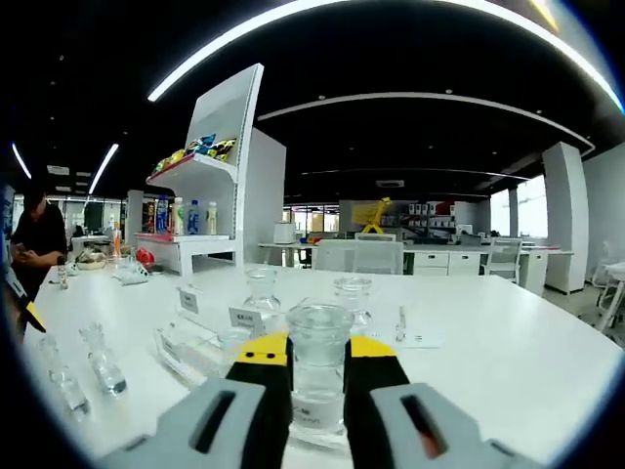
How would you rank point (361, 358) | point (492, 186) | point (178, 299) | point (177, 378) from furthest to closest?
point (492, 186), point (178, 299), point (177, 378), point (361, 358)

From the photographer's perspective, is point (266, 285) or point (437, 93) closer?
point (266, 285)

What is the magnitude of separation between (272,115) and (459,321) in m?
3.342

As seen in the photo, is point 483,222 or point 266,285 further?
point 483,222

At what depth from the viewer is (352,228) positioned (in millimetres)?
5433

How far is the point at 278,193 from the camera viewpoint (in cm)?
349.8

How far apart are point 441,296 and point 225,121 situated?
1.458 meters

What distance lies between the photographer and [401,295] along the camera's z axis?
1.970 ft

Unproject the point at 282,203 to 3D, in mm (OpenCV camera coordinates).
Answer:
(-668, -572, 3617)

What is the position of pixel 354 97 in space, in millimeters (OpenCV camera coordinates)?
(461, -1832, 2254)

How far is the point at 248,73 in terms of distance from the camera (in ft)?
3.346

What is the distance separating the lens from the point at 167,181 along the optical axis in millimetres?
1016

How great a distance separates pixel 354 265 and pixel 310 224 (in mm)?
4669

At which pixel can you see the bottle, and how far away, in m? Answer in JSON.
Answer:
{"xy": [318, 371], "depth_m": 0.097}

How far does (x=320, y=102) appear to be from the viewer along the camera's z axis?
7.890 feet

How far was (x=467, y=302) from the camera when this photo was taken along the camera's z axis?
0.470 metres

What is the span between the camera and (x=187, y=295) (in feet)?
0.827

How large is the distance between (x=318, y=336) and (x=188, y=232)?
124.9 cm
